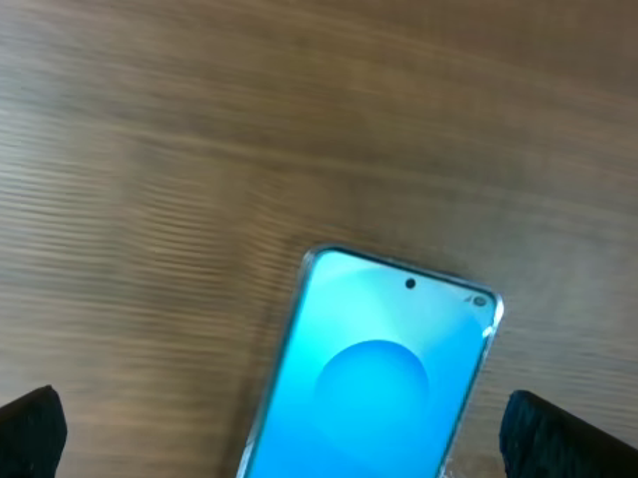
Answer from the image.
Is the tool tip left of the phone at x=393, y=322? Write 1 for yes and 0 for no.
1
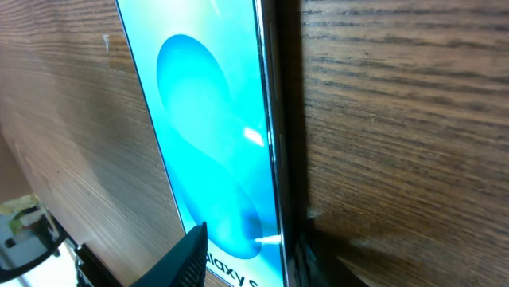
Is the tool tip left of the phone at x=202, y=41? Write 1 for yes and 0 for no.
0
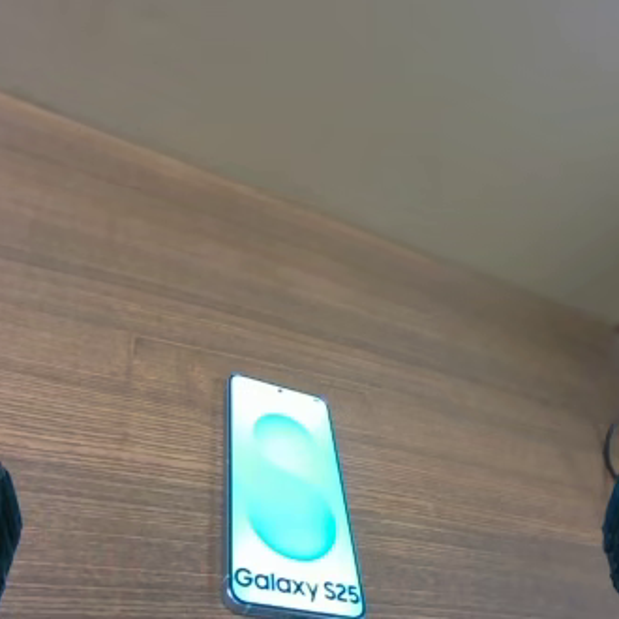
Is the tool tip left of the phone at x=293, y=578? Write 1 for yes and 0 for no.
0
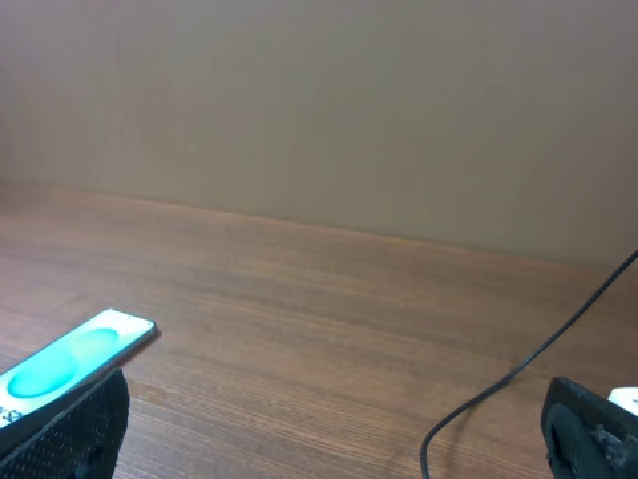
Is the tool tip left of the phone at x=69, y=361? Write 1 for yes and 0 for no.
0
